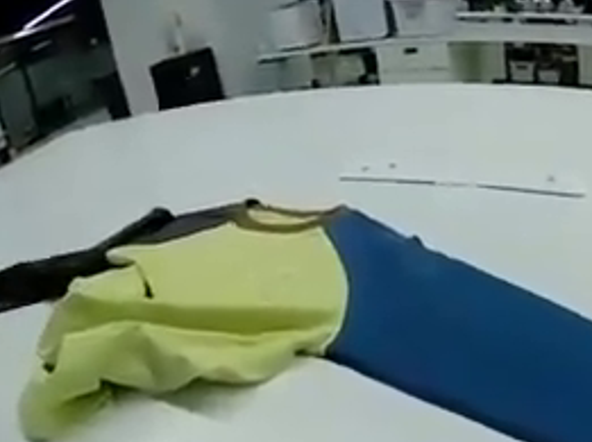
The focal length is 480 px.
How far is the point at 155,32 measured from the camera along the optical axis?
115.15 inches

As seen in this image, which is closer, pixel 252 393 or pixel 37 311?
pixel 252 393

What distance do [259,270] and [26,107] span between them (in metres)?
6.351

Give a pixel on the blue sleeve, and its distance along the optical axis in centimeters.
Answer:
[554,372], 24.4 centimeters

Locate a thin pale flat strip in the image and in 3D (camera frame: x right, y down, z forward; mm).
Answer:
(463, 180), at (195, -52, 536)

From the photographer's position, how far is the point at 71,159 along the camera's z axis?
4.104 ft

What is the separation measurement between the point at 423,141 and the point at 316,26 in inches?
88.13

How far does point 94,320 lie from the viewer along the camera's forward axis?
352mm

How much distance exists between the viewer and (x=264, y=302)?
36.4 cm

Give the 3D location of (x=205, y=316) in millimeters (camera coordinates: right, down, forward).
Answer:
(-68, 70, 347)

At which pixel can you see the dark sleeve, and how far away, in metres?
[44, 277], 0.507 metres

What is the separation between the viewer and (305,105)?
1.116 meters

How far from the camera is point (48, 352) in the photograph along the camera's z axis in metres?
0.344

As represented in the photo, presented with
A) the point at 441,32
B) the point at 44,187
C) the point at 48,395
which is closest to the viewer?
the point at 48,395

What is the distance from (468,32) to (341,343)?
2504 millimetres

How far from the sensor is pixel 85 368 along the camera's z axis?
0.288m

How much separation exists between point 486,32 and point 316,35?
966mm

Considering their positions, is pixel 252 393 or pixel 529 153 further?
pixel 529 153

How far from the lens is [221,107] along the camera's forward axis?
1.331 meters

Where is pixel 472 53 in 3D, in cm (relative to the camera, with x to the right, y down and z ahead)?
(101.1, -102.4, 257.3)
